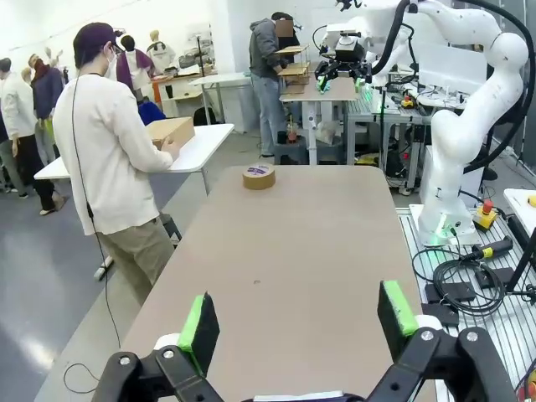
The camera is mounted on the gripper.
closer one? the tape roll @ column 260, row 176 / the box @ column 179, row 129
the tape roll

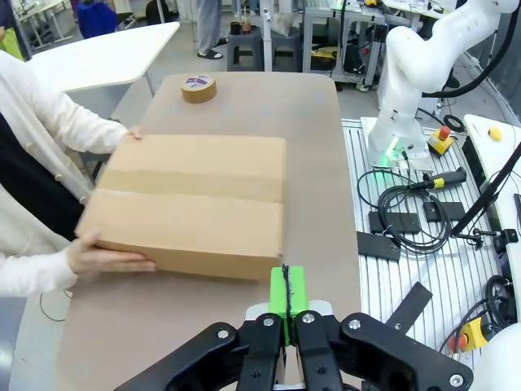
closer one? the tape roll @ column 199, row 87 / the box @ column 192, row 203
the box

